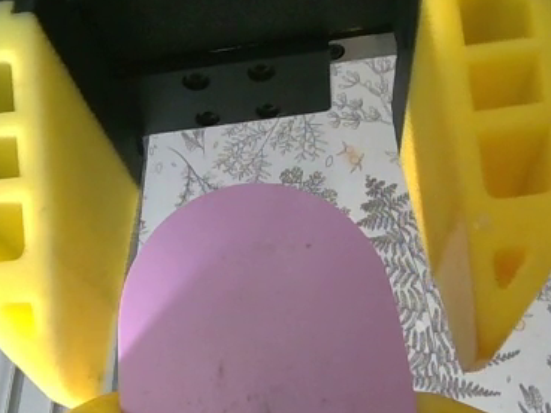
Query: Depth reading at the point at (29, 2)? Give it in millimeters.
Result: 95 mm
Query: Depth reading at the point at (129, 327)? Give it in millimeters.
Result: 82 mm
Query: Depth reading at the point at (2, 200)? Give it in millimeters.
Result: 91 mm
Query: Depth reading at the point at (478, 46)? Give it in millimeters.
Result: 89 mm
Query: Depth reading at the point at (423, 261)? Give it in millimeters.
Result: 374 mm
Query: Depth reading at the point at (321, 264)? Give it in millimeters.
Result: 80 mm
